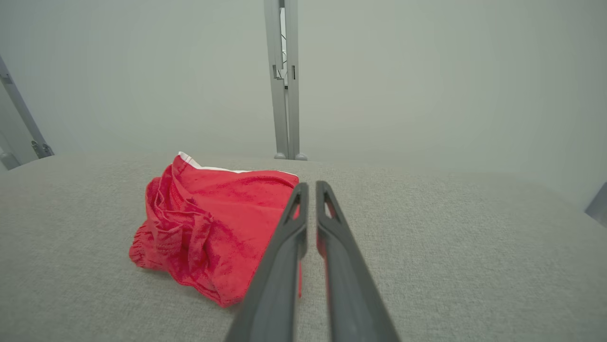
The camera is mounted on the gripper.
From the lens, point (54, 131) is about 86.1 centimeters away.
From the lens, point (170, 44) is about 64.4 centimeters away.
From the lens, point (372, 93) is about 63.3 centimeters away.
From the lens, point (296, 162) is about 43.4 centimeters away.
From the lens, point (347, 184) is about 36.1 centimeters away.
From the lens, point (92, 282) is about 21.3 centimeters away.
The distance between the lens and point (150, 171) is 39.5 centimeters.
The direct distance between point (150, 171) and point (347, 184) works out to 33.3 centimeters.
